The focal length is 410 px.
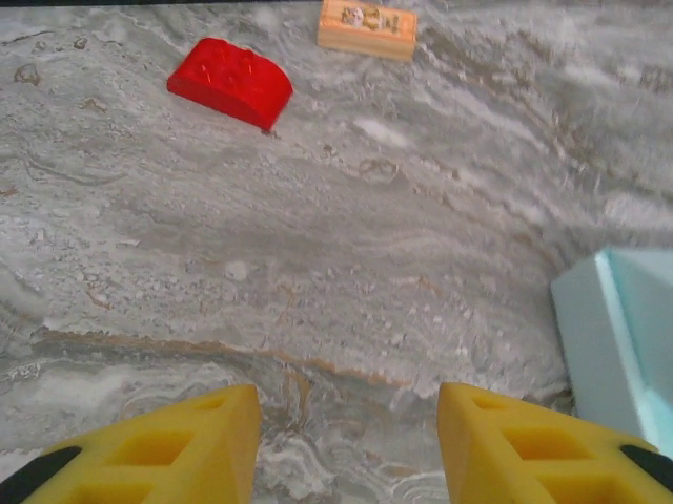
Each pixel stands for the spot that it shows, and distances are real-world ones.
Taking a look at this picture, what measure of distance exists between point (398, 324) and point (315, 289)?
43mm

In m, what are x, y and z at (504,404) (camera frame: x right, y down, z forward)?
(0.031, 0.029, 0.077)

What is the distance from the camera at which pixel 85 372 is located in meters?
0.17

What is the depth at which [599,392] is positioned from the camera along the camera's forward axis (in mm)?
173

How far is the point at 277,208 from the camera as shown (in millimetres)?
214

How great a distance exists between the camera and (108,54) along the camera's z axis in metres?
0.24

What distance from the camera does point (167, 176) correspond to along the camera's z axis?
0.702 ft

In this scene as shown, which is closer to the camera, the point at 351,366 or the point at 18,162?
the point at 351,366

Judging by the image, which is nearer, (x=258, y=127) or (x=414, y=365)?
(x=414, y=365)

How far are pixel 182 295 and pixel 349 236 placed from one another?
0.09 m

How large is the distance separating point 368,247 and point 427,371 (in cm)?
6.6

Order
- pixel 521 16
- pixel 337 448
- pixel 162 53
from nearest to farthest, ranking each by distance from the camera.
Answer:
pixel 337 448, pixel 162 53, pixel 521 16

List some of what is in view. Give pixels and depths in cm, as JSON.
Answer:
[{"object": "small red block", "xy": [231, 82], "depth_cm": 21.7}, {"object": "small tan wooden tile", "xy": [367, 27], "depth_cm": 25.0}]

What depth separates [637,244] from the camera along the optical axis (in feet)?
0.75

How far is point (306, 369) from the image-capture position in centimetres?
18.5

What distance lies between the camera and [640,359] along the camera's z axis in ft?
0.52

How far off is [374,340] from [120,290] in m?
0.12

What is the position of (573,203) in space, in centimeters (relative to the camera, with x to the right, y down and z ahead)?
(13.3, -2.8, 23.5)
